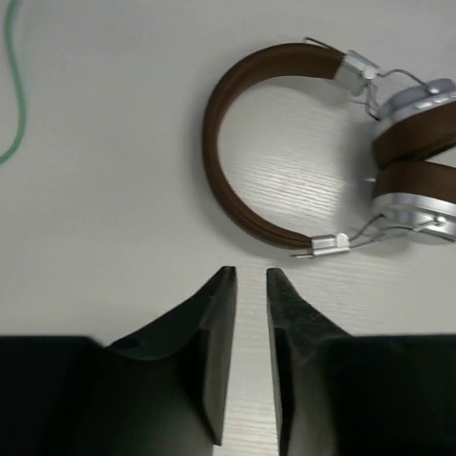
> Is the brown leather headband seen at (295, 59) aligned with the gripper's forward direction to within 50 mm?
yes
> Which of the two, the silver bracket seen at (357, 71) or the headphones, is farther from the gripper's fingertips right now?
the silver bracket
